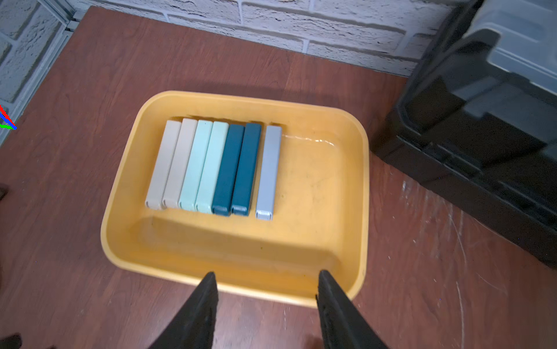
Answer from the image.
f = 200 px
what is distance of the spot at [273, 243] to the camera ~31.8 centimeters
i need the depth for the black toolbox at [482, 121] ~18.6 centimeters
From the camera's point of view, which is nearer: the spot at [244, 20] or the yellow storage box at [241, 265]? the yellow storage box at [241, 265]
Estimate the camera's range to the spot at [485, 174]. ~21.7 centimeters
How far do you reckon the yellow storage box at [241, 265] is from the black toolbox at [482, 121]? ~33.3 centimeters
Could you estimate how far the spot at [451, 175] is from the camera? ~25.5 centimeters
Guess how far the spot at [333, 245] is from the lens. ~31.4 centimeters
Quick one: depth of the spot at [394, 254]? ~30.8 centimeters
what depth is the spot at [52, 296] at ~30.6 centimeters
